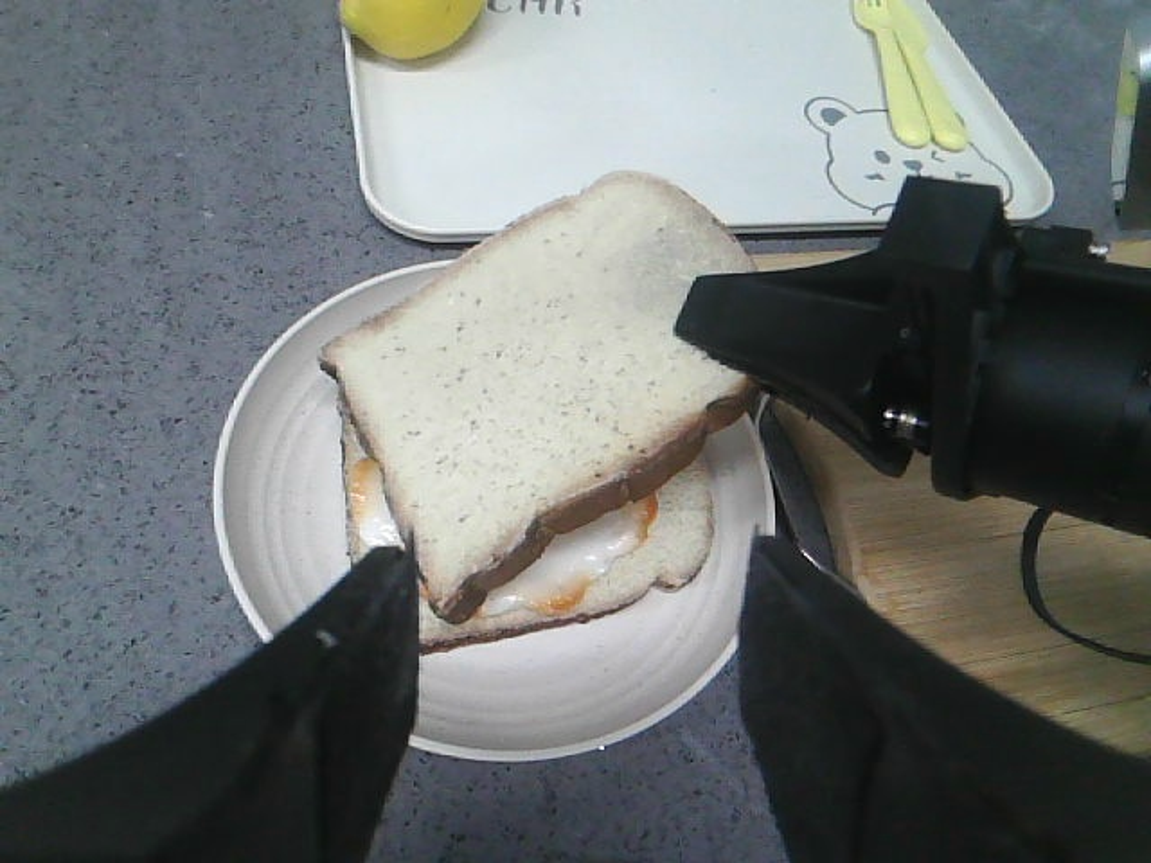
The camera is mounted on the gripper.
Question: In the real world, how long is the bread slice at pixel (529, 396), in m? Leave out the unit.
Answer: 0.141

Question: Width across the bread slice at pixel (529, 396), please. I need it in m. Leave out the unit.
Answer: 0.098

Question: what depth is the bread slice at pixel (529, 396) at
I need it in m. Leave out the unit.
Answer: 0.265

